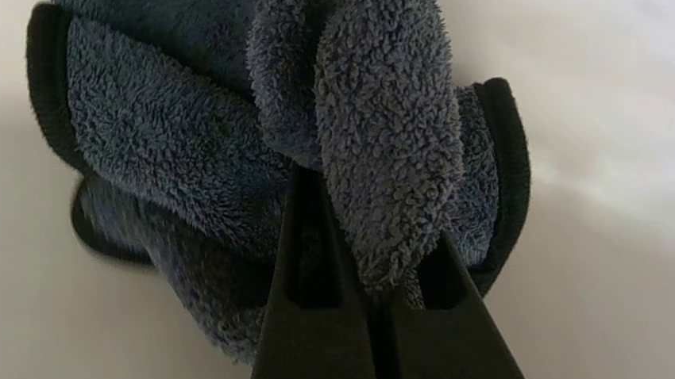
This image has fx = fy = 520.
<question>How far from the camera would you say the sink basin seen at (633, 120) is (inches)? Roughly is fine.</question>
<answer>7 inches</answer>
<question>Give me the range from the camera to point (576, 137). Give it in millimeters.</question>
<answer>183 millimeters</answer>
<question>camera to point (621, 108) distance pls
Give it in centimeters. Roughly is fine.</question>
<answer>18 centimeters</answer>
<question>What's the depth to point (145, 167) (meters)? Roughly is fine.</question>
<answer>0.12 meters</answer>
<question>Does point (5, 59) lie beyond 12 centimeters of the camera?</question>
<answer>yep</answer>
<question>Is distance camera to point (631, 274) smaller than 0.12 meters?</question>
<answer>nope</answer>
